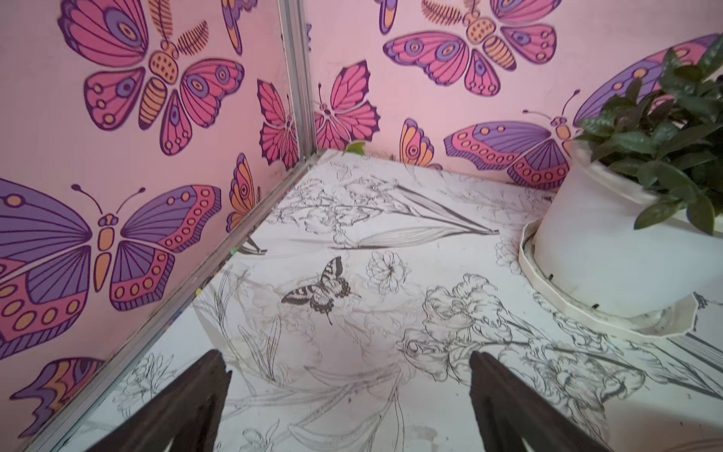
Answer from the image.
(1) Depth reading at the potted plant @ [610, 234]?
Solution: 9.3 inches
(2) Would you say the spot at [235, 151] sits under 30 inches away from the camera?
Solution: yes
(3) I'm trying to tell which is farther from the camera, the spot at [313, 414] or the spot at [265, 76].
Solution: the spot at [265, 76]
(4) What's the range from the camera to the spot at [246, 374]?
Solution: 9.7 inches
(5) If you measured from the camera, would the spot at [619, 333] or the spot at [630, 156] be closer?
Solution: the spot at [630, 156]
(6) Checking: how far is the spot at [235, 151] from the potted plant @ [610, 234]?
Solution: 19.1 inches
